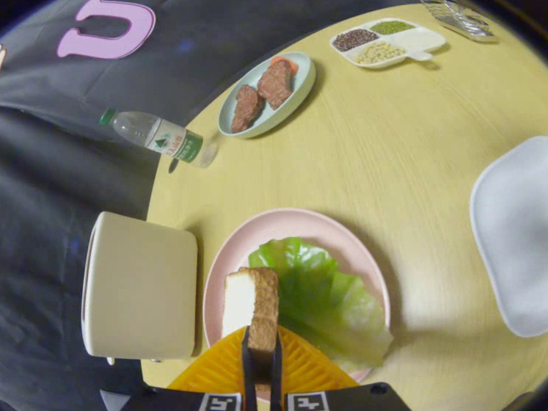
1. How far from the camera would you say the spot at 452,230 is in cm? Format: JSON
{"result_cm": 14.4}
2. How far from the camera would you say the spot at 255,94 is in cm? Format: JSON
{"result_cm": 38.9}
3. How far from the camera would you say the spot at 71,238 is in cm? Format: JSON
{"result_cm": 59.6}
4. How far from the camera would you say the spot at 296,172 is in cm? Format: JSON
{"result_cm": 28.4}
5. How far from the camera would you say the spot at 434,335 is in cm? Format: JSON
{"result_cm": 11.9}
